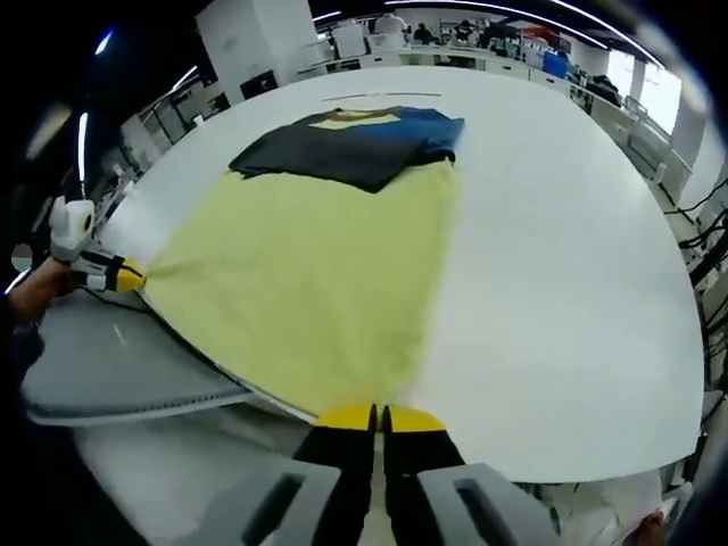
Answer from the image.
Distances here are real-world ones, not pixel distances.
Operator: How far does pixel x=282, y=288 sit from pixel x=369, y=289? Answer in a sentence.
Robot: They're about 6.2 cm apart.
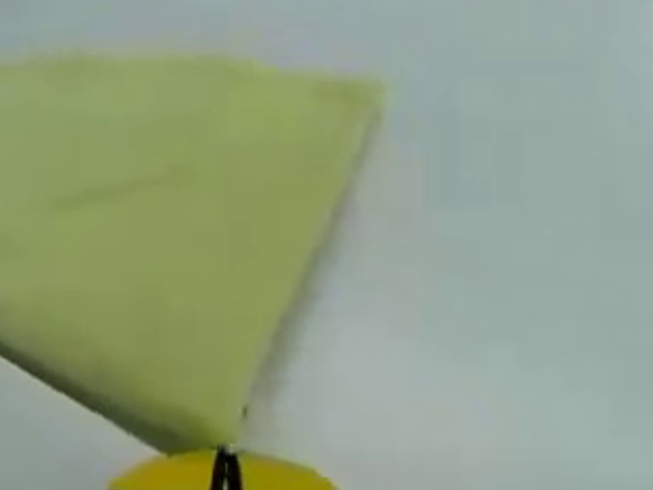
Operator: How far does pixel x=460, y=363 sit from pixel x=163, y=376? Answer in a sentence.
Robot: They're about 10.4 cm apart.
